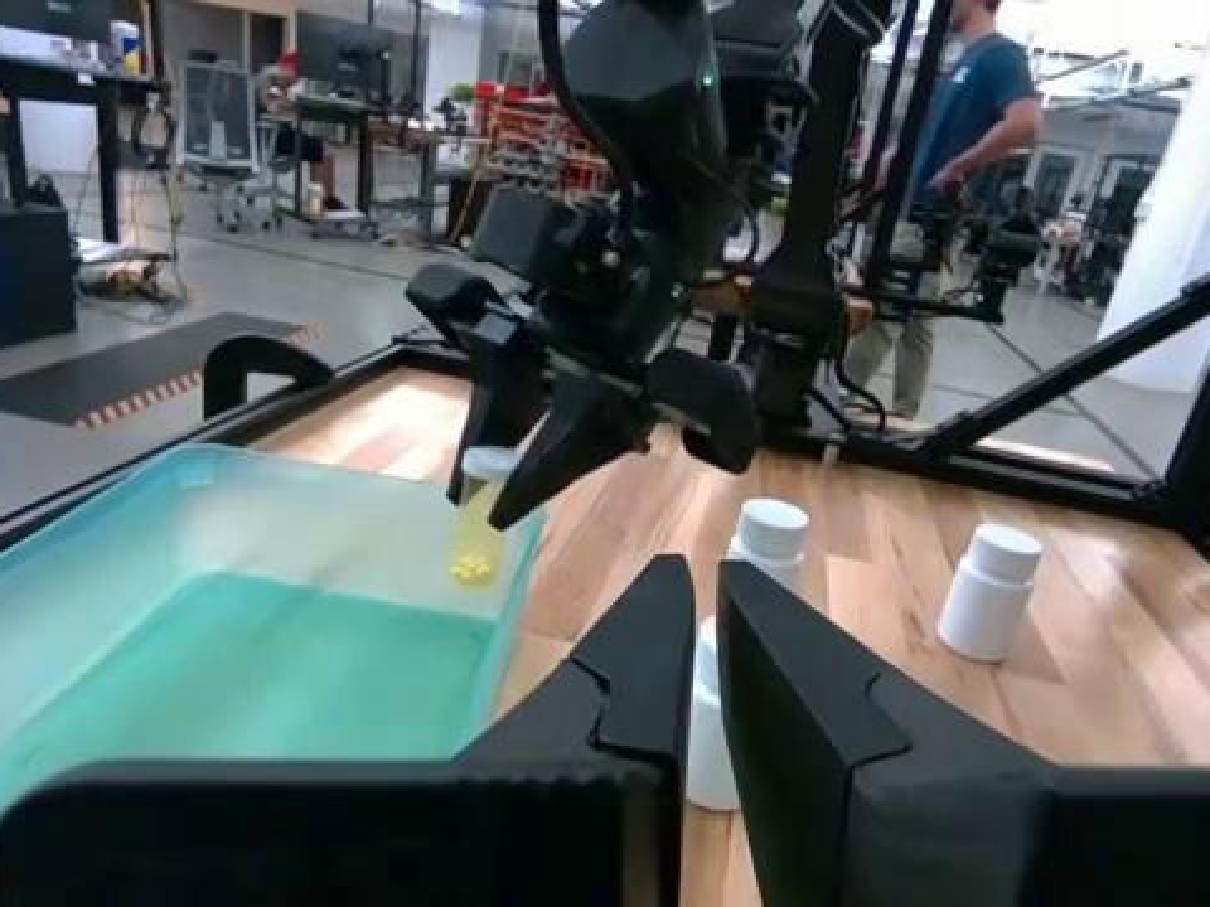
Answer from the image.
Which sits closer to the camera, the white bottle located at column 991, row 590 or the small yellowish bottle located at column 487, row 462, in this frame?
the small yellowish bottle

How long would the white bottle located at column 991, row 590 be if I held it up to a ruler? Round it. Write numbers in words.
three inches

